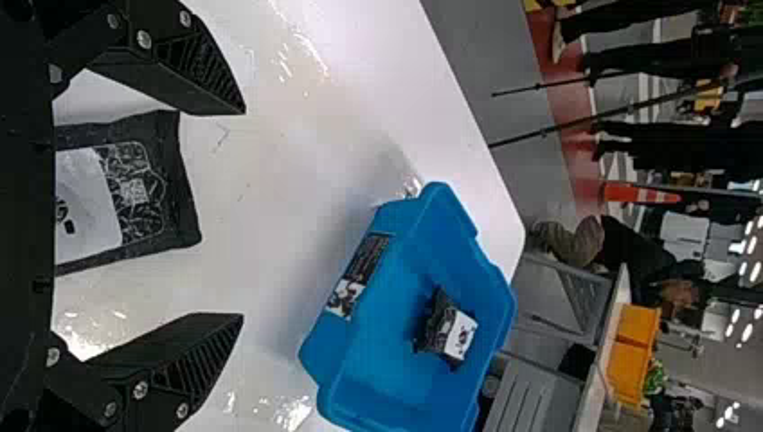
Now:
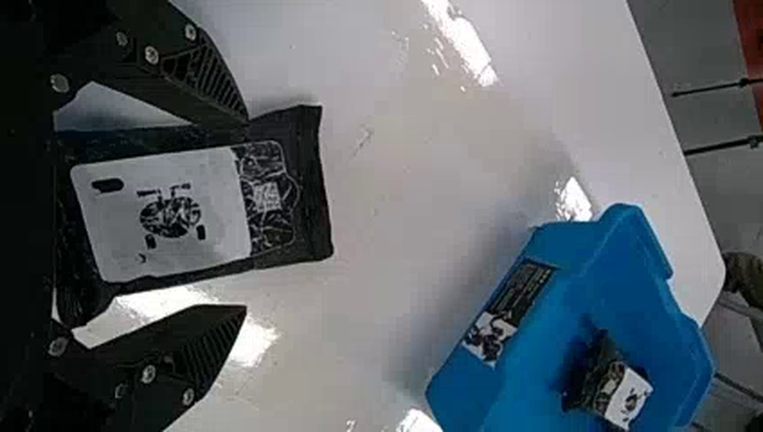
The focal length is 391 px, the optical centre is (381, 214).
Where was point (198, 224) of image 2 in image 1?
[66, 219]
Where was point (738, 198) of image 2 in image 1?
[542, 178]
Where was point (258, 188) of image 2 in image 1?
[124, 184]
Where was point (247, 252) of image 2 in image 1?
[118, 242]
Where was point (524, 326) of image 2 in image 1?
[371, 283]
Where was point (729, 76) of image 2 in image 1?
[529, 81]
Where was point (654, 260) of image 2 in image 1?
[463, 224]
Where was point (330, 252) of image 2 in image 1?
[198, 239]
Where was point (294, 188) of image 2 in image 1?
[159, 183]
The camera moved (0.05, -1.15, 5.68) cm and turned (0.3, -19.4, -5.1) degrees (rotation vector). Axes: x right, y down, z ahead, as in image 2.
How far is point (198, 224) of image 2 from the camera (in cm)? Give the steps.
Same point in image 1: (66, 219)
Lens distortion: small
Corrected for the turn = (66, 219) rotated by (-0.3, 19.4, 5.1) degrees = (243, 202)
Shift in x = 243 − 198 = 45 px
Pixels from centre = 243 − 381 = -138 px
Depth = (focal length × move right − pixels from centre × move ahead) ÷ shift = (391 × 0.05 − (-138) × 5.68) ÷ 45 = (19.55 − (-783.84)) ÷ 45 = 803.39 ÷ 45 = 17.9 cm
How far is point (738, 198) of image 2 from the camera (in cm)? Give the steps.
Same point in image 1: (542, 178)
Lens distortion: small
Corrected for the turn = (542, 178) rotated by (-0.3, 19.4, 5.1) degrees = (734, 196)
Shift in x = 734 − 738 = -4 px, too small to triangulate
Depth ≈ 236.1 cm
